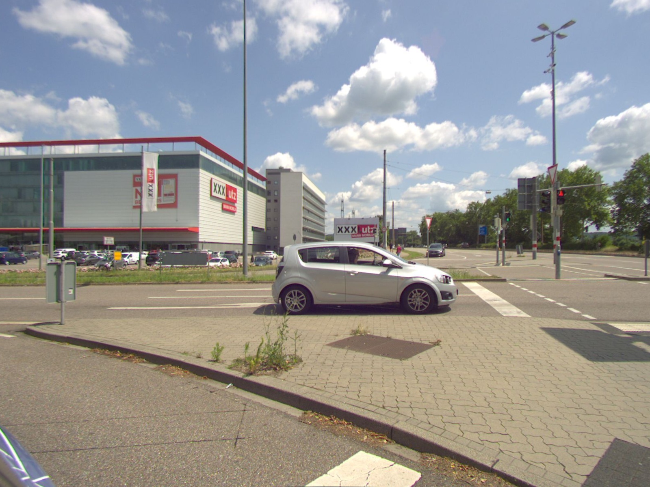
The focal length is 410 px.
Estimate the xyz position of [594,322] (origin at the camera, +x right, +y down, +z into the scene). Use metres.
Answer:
(4.83, 1.37, 7.22)

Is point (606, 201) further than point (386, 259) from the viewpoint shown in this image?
Yes

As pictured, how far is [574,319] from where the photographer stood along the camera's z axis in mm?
7557

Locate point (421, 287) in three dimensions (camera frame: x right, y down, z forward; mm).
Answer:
(1929, 852, 8067)

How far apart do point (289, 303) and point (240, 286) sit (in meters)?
6.87

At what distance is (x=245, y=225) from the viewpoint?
16.1 meters

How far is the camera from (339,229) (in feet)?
236

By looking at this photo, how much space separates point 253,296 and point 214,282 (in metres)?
4.07

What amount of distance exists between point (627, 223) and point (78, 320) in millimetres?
78061

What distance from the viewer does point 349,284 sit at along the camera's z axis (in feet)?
27.0

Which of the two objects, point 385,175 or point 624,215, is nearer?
point 385,175

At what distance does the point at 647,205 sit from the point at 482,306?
226 feet

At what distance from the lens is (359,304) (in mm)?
8200

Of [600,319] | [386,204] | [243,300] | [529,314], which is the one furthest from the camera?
[386,204]

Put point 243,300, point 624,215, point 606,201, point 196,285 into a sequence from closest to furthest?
point 243,300 → point 196,285 → point 624,215 → point 606,201

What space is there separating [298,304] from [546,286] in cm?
867

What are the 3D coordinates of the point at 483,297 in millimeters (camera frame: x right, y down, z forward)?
(4154, 1366, 10582)

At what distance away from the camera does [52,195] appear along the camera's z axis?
118ft

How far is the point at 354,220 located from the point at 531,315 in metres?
64.0

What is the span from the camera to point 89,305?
1111cm

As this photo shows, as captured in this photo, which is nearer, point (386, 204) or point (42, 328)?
point (42, 328)

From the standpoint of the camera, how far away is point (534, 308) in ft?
28.4

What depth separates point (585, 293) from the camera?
10.9m
